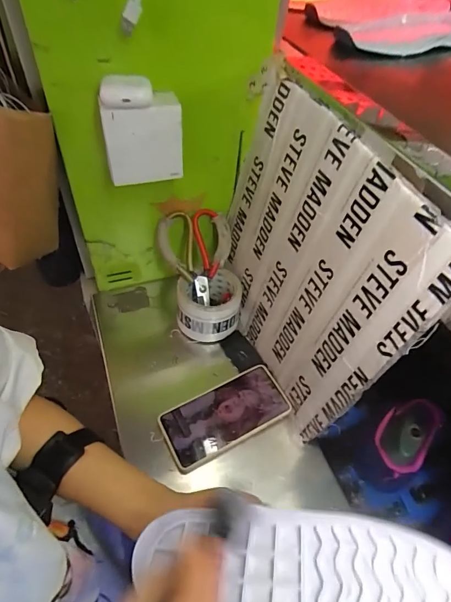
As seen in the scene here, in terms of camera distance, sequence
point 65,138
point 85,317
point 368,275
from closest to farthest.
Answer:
1. point 368,275
2. point 65,138
3. point 85,317

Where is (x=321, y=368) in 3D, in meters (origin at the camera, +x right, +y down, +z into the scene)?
(0.111, 0.079, 0.432)

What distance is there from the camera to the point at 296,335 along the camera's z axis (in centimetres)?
47.4

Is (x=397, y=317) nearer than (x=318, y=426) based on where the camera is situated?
Yes

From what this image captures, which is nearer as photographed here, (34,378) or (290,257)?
(34,378)

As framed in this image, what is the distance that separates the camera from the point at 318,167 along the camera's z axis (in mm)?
395

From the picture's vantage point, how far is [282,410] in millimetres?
500

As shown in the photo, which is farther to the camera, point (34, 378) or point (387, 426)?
point (387, 426)

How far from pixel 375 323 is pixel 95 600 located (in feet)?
1.35

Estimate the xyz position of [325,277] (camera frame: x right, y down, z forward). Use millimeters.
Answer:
(109, -26, 406)

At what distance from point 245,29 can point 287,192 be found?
18.0cm

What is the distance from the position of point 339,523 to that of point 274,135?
16.32 inches

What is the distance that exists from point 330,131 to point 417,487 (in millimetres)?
466

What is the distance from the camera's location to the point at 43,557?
0.928ft

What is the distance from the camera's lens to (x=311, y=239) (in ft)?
1.38

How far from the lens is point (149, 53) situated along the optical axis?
0.51m

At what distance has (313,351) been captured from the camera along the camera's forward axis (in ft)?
1.45

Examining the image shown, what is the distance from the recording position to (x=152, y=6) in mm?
417

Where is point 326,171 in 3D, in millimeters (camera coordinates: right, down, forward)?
(105, -134, 388)

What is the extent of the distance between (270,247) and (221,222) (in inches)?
4.39

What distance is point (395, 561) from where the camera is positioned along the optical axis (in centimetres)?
26.6

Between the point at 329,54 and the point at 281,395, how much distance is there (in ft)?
1.60

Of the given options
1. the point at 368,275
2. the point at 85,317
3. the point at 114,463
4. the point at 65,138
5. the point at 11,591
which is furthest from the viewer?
the point at 85,317
